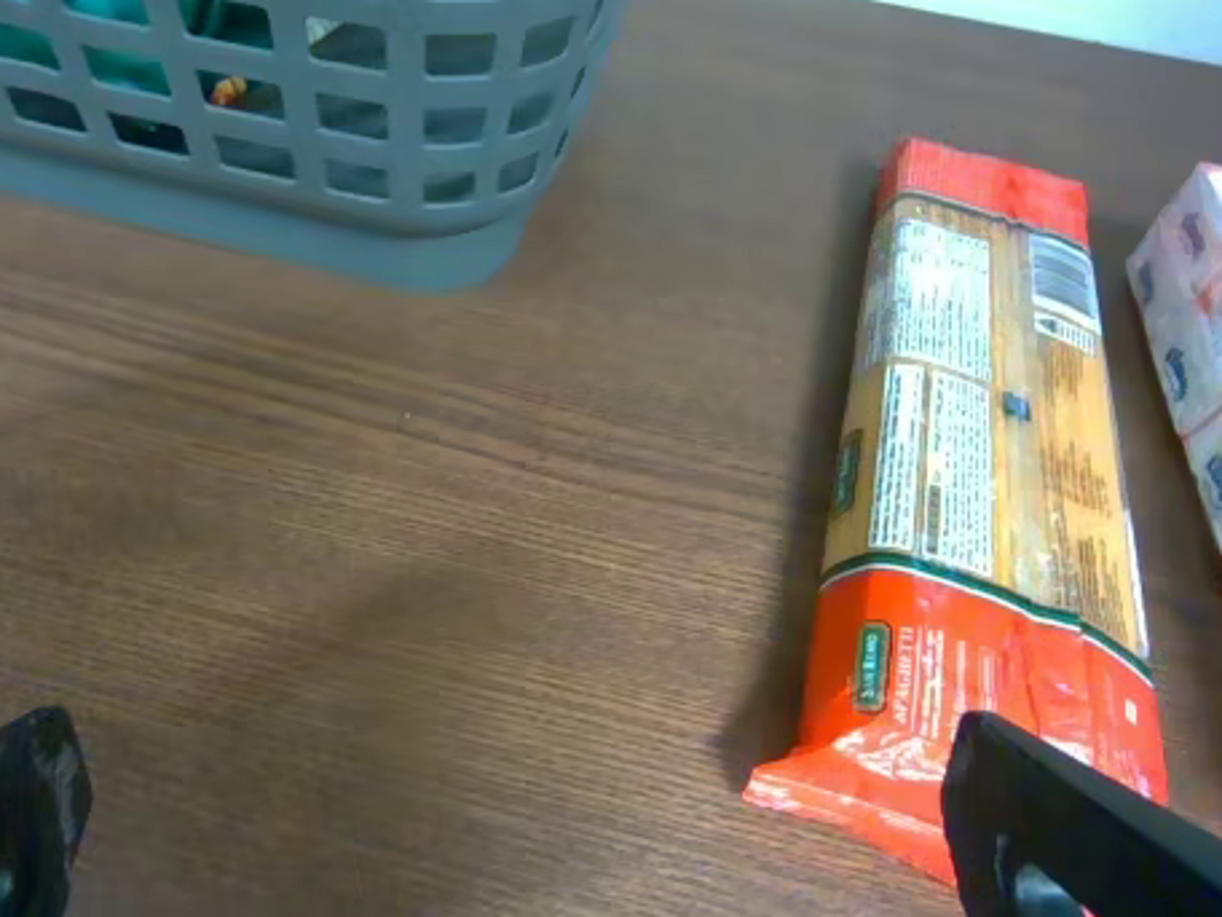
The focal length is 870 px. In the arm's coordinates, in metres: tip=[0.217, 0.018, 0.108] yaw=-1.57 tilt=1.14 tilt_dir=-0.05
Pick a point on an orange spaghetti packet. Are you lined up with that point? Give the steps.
Orange spaghetti packet: pixel (982, 612)
Going straight down, the gripper lands: below the picture
Error right in the picture: about 0.124 m
Error up in the picture: about 0.072 m
Picture right, in the arm's axes = (cos(yaw), sin(yaw)) = (cos(-1.57), sin(-1.57)) = (0.001, -1.000)
Picture up, in the arm's axes = (-sin(yaw), cos(yaw)) = (1.000, 0.001)
Move = error right * picture right + error up * picture up = 0.124 * (0.001, -1.000) + 0.072 * (1.000, 0.001) = (0.072, -0.124) m
Goal = tip + move = (0.217, 0.018) + (0.072, -0.124) = (0.289, -0.106) m
Length of the move = sqrt(0.072^2 + (-0.124)^2) = 0.143 m
Lined up (within 0.02 m)? 0.143 >= 0.02, so no
